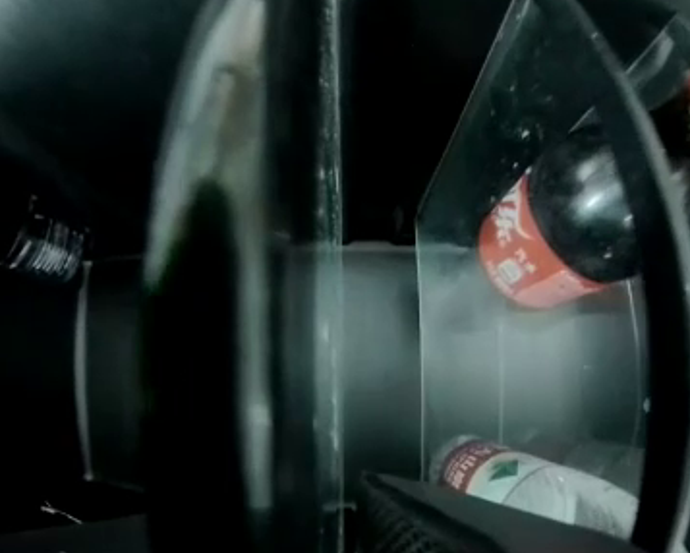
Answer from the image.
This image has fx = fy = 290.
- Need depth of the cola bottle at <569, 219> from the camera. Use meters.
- approx. 0.084m
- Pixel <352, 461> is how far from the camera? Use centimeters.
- approx. 23.4cm
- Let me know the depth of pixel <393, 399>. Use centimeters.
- approx. 24.7cm
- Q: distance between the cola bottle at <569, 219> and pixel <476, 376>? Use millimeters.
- approx. 180mm
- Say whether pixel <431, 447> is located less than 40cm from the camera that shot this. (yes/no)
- yes
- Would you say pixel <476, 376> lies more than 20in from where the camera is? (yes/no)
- no
